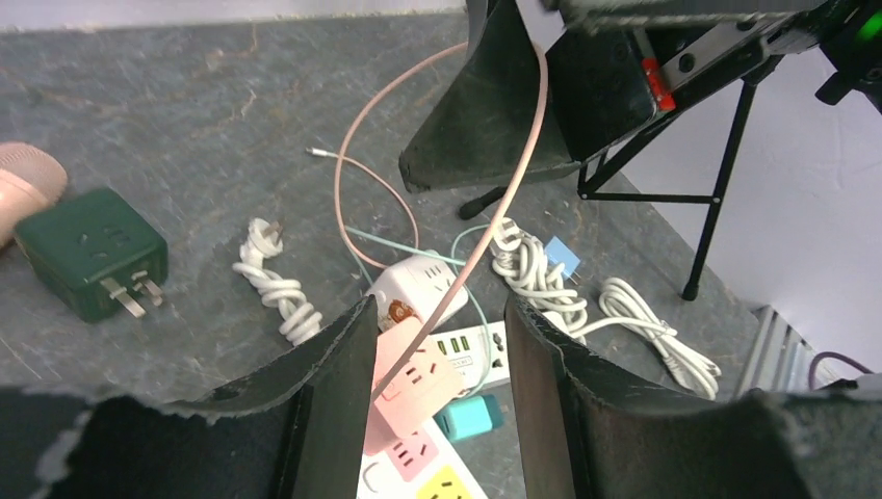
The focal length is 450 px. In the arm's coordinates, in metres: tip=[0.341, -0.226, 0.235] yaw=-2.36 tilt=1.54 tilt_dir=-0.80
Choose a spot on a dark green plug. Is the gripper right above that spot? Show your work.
Dark green plug: pixel (96, 252)
Where the gripper would land: (309, 458)
Gap right in the image: about -0.154 m
Gap up in the image: about 0.085 m
Image right, in the arm's axes = (cos(yaw), sin(yaw)) = (cos(-2.36), sin(-2.36)) = (-0.710, -0.704)
Image up, in the arm's axes = (-sin(yaw), cos(yaw)) = (0.704, -0.710)
Move = gap right * image right + gap up * image up = -0.154 * (-0.710, -0.704) + 0.085 * (0.704, -0.710) = (0.169, 0.048) m
New position = tip + move = (0.341, -0.226) + (0.169, 0.048) = (0.510, -0.178) m
Length of the move = sqrt(0.169^2 + 0.048^2) = 0.176 m
Lined up (within 0.02 m)? 0.176 >= 0.02, so no
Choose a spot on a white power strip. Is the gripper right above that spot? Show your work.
White power strip: pixel (445, 477)
Where the gripper would land: (309, 458)
Gap right in the image: about 0.091 m
Gap up in the image: about -0.009 m
Image right, in the arm's axes = (cos(yaw), sin(yaw)) = (cos(-2.36), sin(-2.36)) = (-0.710, -0.704)
Image up, in the arm's axes = (-sin(yaw), cos(yaw)) = (0.704, -0.710)
Move = gap right * image right + gap up * image up = 0.091 * (-0.710, -0.704) + (-0.009) * (0.704, -0.710) = (-0.071, -0.058) m
New position = tip + move = (0.341, -0.226) + (-0.071, -0.058) = (0.270, -0.284) m
Length of the move = sqrt((-0.071)^2 + (-0.058)^2) = 0.092 m
Lined up (within 0.02 m)? 0.092 >= 0.02, so no
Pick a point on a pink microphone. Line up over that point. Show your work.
Pink microphone: pixel (31, 172)
Where the gripper would land: (309, 458)
Gap right in the image: about -0.212 m
Gap up in the image: about 0.138 m
Image right, in the arm's axes = (cos(yaw), sin(yaw)) = (cos(-2.36), sin(-2.36)) = (-0.710, -0.704)
Image up, in the arm's axes = (-sin(yaw), cos(yaw)) = (0.704, -0.710)
Move = gap right * image right + gap up * image up = -0.212 * (-0.710, -0.704) + 0.138 * (0.704, -0.710) = (0.248, 0.051) m
New position = tip + move = (0.341, -0.226) + (0.248, 0.051) = (0.589, -0.175) m
Length of the move = sqrt(0.248^2 + 0.051^2) = 0.253 m
Lined up to begin with (within 0.02 m)? 0.253 >= 0.02, so no
